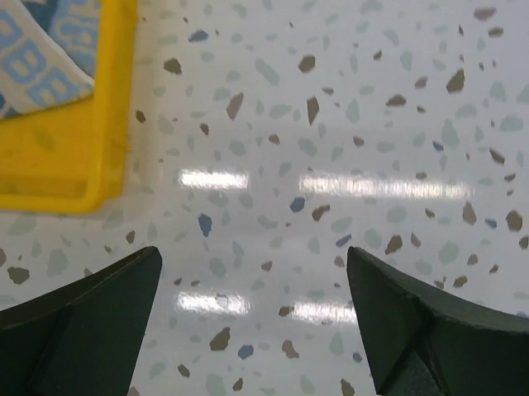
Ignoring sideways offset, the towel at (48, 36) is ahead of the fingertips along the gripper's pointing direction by 9.4 inches.
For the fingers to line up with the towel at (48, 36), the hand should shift 7.9 inches to the left.
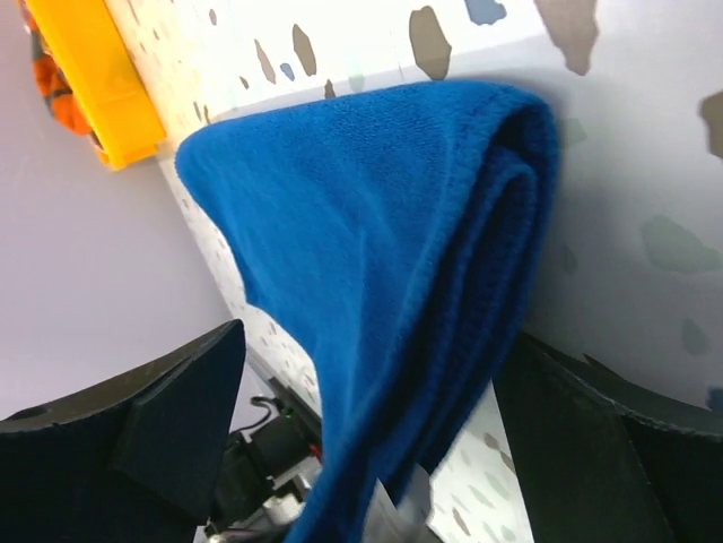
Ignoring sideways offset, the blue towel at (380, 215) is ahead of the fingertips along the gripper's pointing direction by 1.0 inches.
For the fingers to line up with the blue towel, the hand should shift 0.2 inches to the right.
